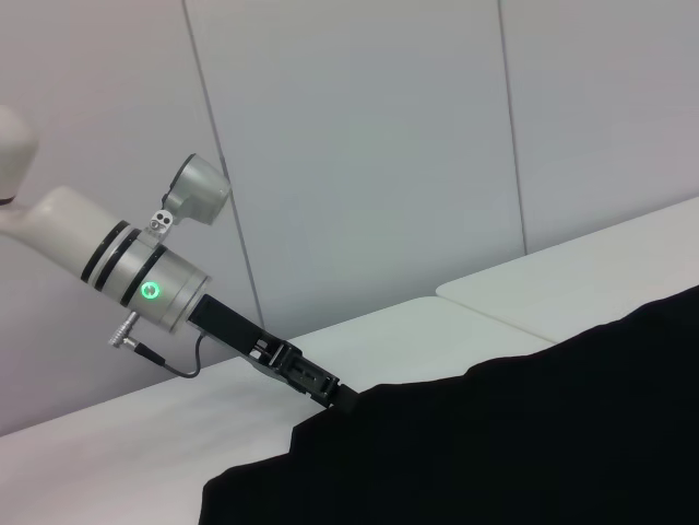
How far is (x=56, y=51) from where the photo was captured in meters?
0.702

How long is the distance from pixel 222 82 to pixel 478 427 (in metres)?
0.490

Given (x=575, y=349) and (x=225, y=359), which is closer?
(x=575, y=349)

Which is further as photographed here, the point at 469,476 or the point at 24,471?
the point at 24,471

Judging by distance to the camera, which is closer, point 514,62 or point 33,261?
point 33,261

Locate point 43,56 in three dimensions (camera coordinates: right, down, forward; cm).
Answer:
(-32.7, -21.7, 69.9)

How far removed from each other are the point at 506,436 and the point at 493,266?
496 millimetres

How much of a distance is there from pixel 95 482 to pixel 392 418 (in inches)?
10.10

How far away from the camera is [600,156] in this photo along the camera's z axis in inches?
39.25

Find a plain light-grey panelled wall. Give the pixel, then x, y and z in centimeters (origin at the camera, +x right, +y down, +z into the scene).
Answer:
[360,143], at (0.6, -15.5, 84.9)

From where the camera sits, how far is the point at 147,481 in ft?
1.805

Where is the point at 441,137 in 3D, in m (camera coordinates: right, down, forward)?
(0.115, -0.170, 0.888)

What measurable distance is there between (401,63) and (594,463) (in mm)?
561

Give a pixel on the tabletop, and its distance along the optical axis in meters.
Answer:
[524, 287], 0.830 meters

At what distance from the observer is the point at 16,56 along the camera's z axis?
0.690 metres

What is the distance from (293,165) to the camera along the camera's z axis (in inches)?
32.48

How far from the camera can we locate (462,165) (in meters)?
0.910

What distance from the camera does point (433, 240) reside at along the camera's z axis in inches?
36.27

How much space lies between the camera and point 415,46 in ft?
2.766
